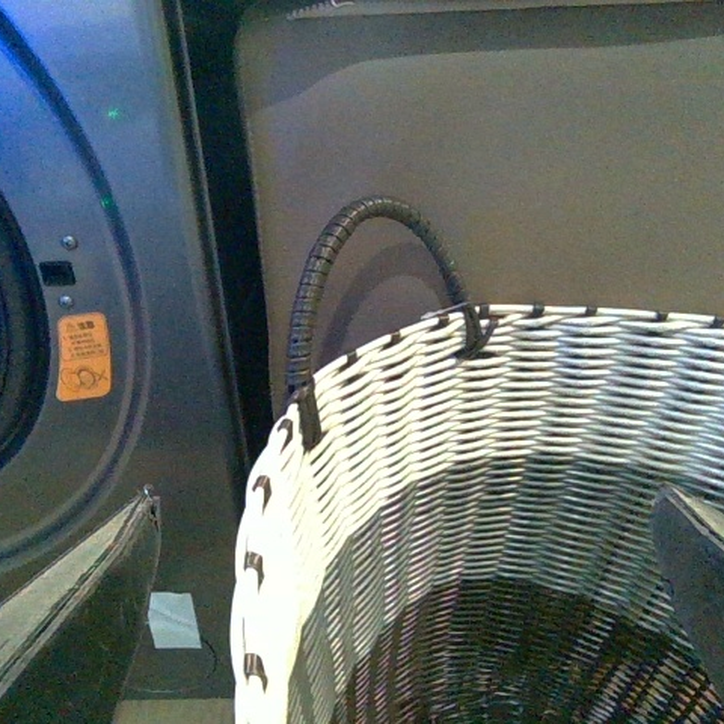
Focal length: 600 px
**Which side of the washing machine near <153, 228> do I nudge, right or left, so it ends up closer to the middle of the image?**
left

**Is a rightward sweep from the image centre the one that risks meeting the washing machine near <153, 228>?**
no

